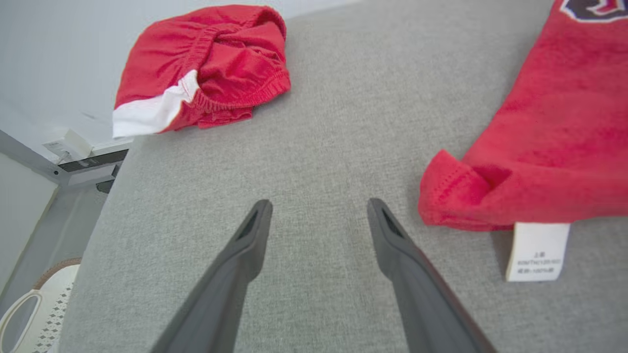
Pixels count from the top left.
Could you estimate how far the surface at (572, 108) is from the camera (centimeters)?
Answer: 12.5 centimeters.
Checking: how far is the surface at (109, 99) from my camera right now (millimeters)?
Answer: 629 millimeters.
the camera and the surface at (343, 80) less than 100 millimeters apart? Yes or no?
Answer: No.
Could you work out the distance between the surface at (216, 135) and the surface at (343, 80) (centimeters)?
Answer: 12.5 centimeters.
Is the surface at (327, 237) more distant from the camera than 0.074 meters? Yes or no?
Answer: Yes.
